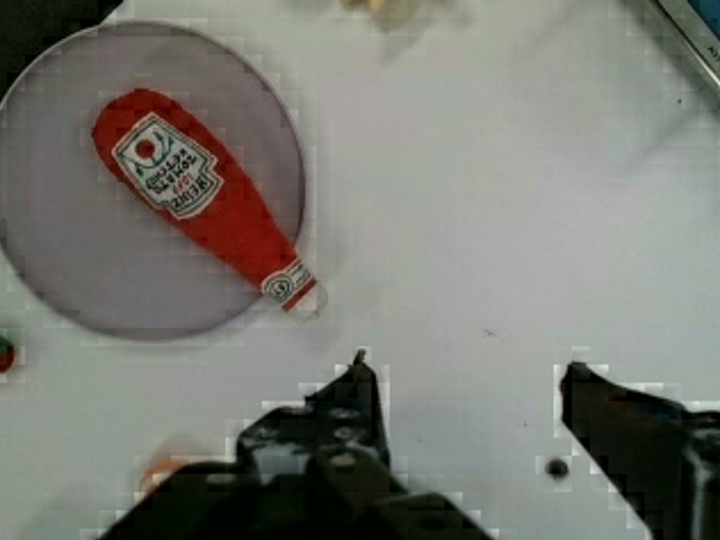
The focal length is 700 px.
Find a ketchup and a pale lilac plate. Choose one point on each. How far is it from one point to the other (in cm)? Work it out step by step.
Ketchup: at (194, 199), depth: about 49.9 cm
Pale lilac plate: at (58, 249), depth: about 53.0 cm
Difference across the image: about 11.4 cm
Depth difference = 53.0 - 49.9 = 3.1 cm
Total distance = sqrt(difference across the image^2 + depth difference^2) = sqrt(11.4^2 + 3.1^2) = 11.8 cm
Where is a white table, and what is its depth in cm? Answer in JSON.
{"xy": [527, 206], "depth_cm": 54.4}
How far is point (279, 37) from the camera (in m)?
0.539
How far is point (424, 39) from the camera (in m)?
0.548
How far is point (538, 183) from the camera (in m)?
0.545
